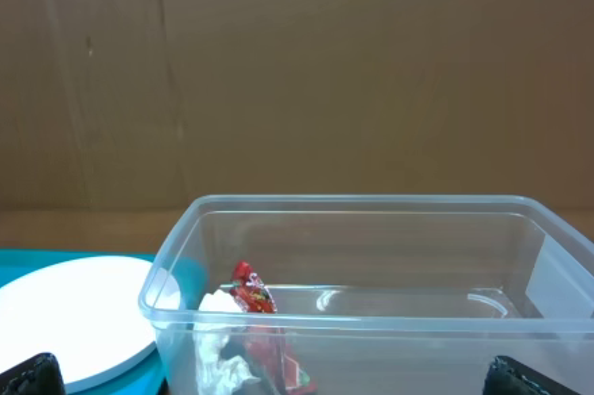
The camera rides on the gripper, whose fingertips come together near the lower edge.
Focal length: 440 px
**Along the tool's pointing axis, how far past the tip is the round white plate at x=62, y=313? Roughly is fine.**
26 cm

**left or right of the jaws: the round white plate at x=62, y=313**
Left

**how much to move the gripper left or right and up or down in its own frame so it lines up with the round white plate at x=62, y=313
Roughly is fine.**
Left 20 cm, down 18 cm

